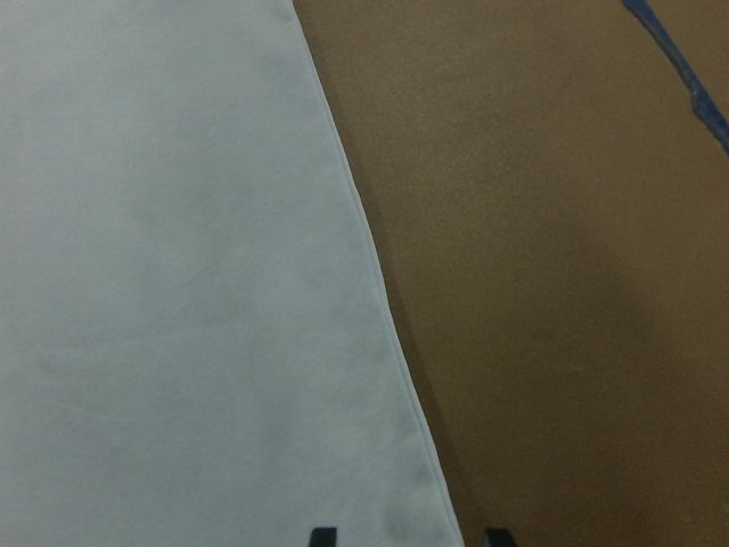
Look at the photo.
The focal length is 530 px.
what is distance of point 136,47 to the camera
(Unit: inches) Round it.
11 inches

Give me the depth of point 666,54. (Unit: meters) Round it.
0.23 meters

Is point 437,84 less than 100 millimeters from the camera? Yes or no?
No

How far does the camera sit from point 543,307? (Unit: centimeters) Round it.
19 centimeters

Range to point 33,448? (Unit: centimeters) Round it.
20 centimeters

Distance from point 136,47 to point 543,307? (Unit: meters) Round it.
0.24 meters

